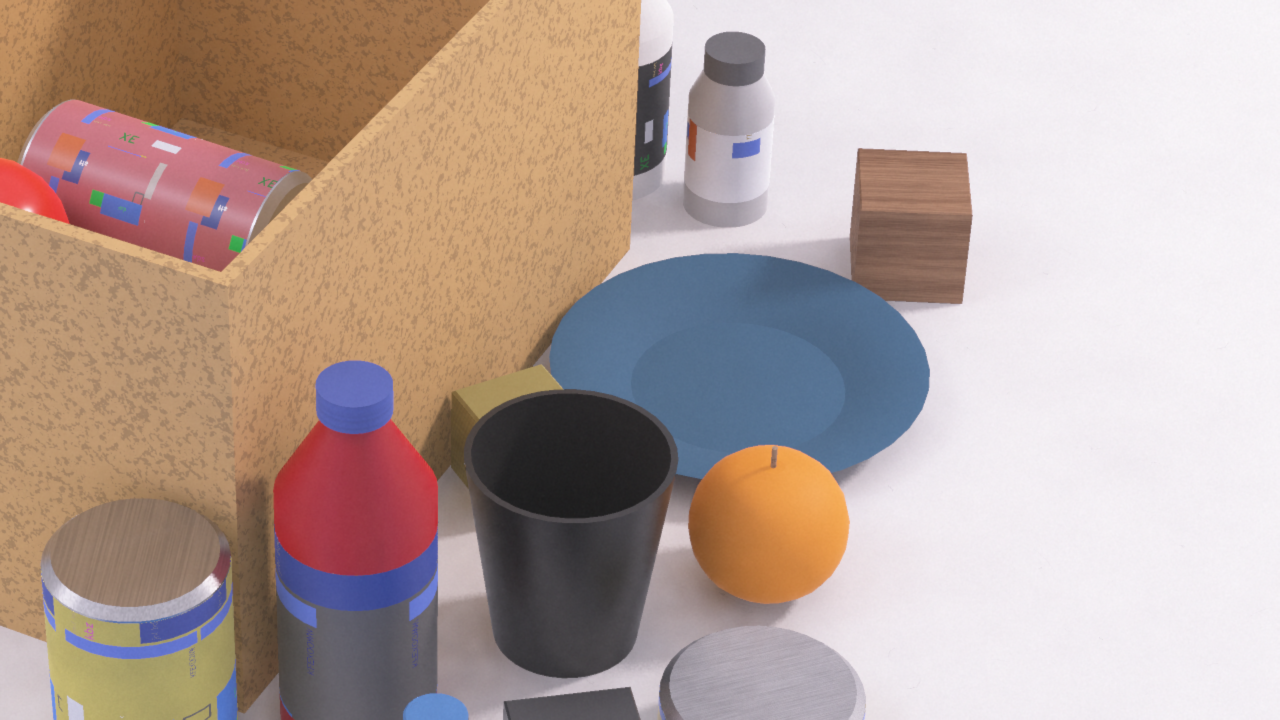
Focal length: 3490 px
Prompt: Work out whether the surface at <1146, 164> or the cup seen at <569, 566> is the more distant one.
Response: The surface at <1146, 164>.

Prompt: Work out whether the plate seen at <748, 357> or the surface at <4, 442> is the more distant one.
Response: The plate seen at <748, 357>.

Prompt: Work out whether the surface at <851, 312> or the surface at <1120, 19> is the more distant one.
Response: The surface at <1120, 19>.

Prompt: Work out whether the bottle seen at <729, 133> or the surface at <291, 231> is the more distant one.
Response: The bottle seen at <729, 133>.

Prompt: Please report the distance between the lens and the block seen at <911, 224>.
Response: 1.68 m.

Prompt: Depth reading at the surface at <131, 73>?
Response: 1.74 m.

